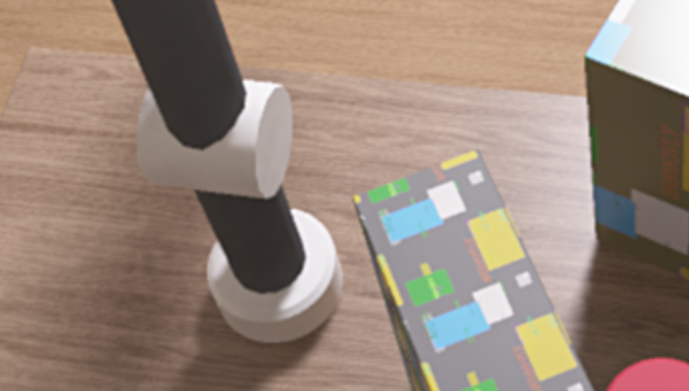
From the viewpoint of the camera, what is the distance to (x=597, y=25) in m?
1.880

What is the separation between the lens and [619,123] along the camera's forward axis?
0.808 meters

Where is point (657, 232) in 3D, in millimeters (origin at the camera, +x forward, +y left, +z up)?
(881, -180, -22)

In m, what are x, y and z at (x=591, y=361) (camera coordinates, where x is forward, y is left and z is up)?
(0.890, -0.143, -0.096)

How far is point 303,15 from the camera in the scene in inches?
77.34

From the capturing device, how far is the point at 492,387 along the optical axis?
0.659 m

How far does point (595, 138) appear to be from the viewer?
0.834 m

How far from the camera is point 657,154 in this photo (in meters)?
0.812

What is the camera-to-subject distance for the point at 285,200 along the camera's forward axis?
0.863m

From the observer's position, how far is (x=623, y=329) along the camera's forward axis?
89.8cm

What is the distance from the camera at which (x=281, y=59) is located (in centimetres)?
193.3
